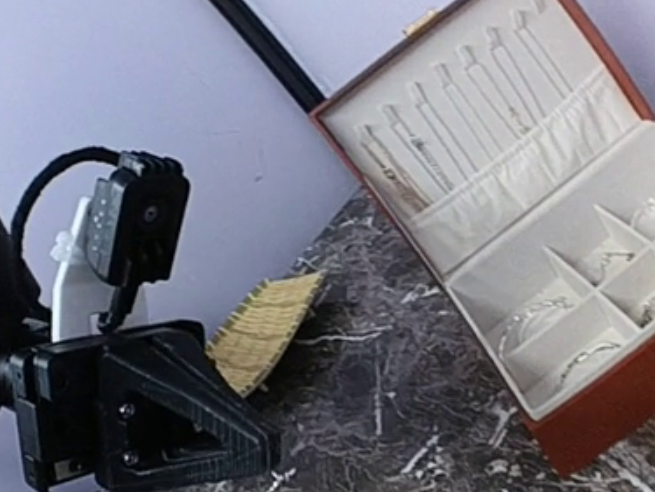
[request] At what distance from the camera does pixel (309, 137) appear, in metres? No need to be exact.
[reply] 0.94 metres
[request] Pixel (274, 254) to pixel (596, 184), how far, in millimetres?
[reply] 545 millimetres
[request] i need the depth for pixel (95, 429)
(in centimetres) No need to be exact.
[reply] 23 centimetres
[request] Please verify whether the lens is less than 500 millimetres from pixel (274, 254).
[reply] nope
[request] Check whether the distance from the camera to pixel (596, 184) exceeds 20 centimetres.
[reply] yep
